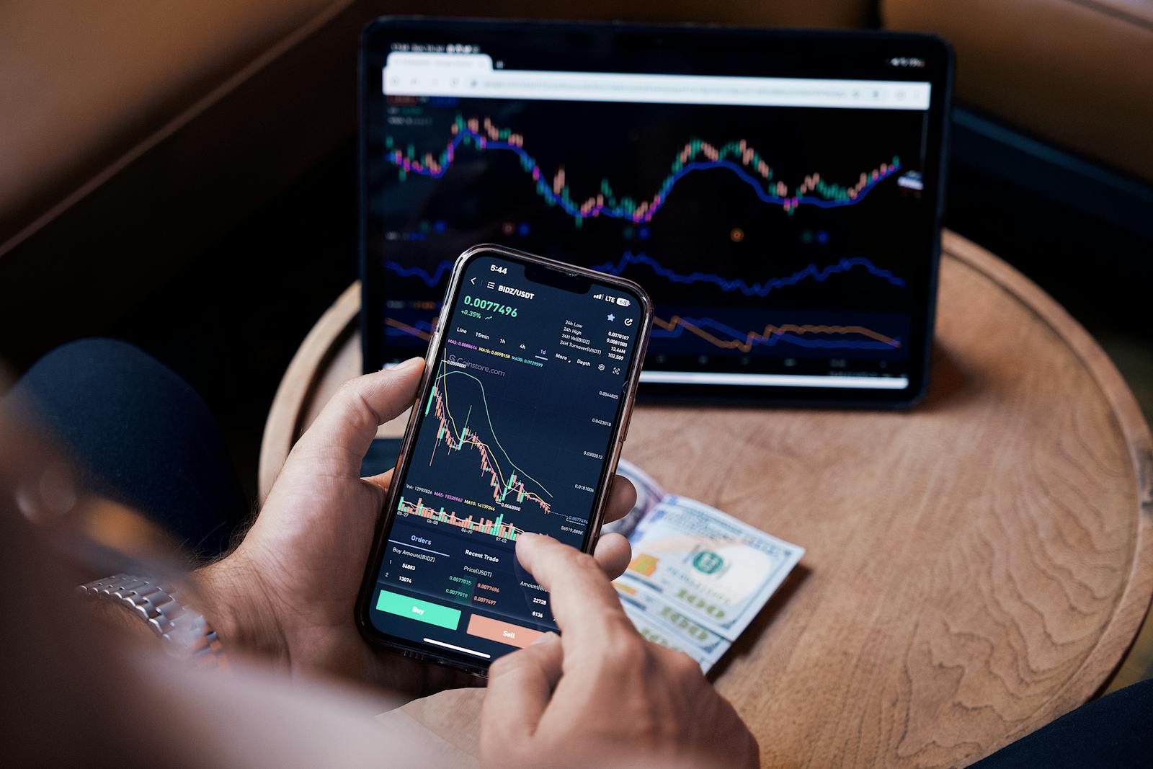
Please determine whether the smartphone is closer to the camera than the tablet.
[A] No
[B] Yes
[B]
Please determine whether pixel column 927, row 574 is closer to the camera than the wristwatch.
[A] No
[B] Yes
[A]
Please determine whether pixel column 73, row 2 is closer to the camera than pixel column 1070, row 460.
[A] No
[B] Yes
[A]
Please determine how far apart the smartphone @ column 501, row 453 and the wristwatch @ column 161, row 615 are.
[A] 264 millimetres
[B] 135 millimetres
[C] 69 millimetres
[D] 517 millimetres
[B]
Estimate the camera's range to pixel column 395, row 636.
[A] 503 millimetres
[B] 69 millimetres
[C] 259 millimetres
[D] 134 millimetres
[A]
